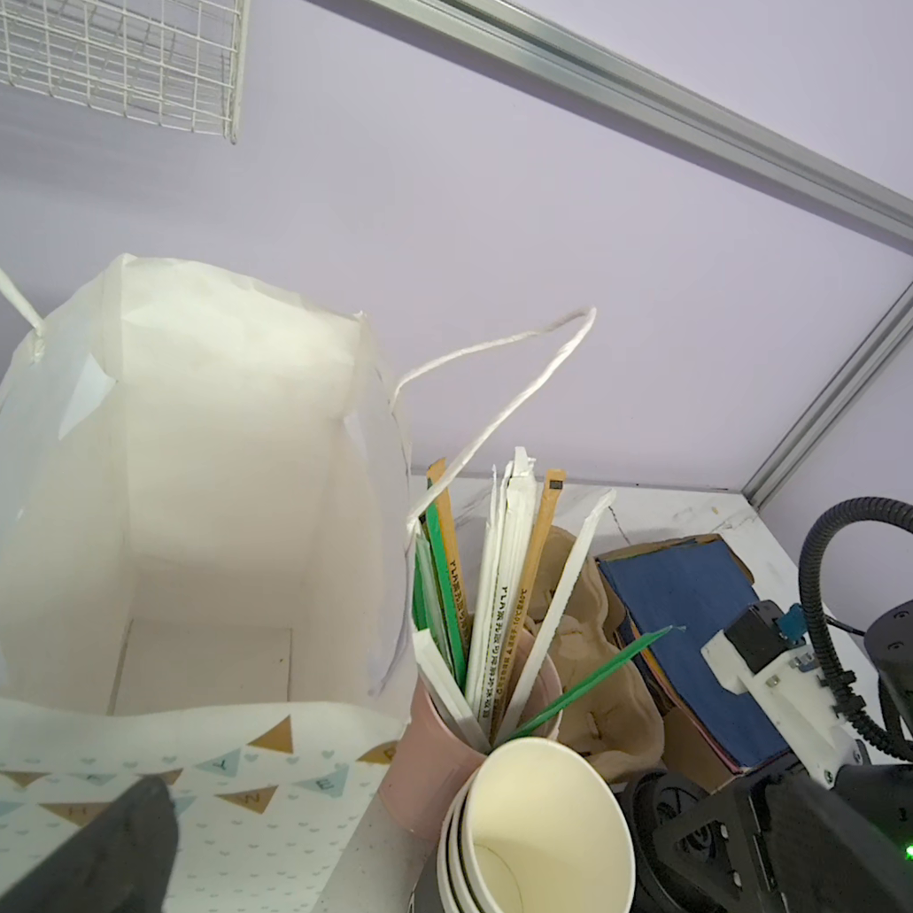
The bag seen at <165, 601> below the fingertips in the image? no
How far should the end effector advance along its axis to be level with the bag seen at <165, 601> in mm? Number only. 277
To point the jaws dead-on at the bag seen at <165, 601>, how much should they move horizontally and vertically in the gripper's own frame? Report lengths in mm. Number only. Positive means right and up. [-227, -178]
